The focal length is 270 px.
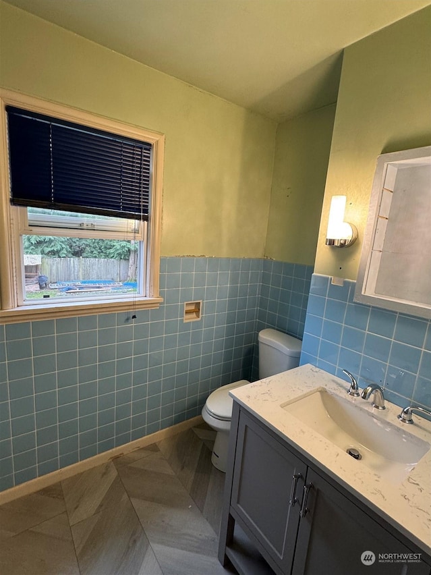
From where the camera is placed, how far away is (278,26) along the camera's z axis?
1.18 meters

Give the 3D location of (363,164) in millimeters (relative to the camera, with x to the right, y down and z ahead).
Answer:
(696, -577, 1276)

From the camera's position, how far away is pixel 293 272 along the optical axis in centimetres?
211

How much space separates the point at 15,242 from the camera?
1.39 metres

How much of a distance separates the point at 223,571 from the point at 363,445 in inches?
35.4

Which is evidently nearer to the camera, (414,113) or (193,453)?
(414,113)

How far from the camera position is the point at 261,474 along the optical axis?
3.72 ft

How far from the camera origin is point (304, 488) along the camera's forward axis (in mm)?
947

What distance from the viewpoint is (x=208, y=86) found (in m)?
1.71

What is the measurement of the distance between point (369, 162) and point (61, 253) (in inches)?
65.2

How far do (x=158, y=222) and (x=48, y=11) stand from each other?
40.6 inches

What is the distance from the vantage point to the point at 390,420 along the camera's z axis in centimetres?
111

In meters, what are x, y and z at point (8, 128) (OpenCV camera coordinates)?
(-0.97, -0.74, 1.27)

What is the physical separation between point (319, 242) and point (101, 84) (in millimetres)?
1424

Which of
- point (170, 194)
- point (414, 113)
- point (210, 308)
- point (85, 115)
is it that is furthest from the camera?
point (210, 308)

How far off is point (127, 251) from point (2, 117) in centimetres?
85

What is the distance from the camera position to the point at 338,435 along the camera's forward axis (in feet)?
4.01

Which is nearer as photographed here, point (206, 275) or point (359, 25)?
point (359, 25)

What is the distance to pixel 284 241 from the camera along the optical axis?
2172 mm

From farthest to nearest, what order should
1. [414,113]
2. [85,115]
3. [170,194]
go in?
1. [170,194]
2. [85,115]
3. [414,113]

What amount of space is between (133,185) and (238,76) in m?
0.87

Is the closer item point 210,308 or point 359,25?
point 359,25

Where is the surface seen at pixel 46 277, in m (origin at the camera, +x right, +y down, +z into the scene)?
(-0.94, -0.06, 1.53)
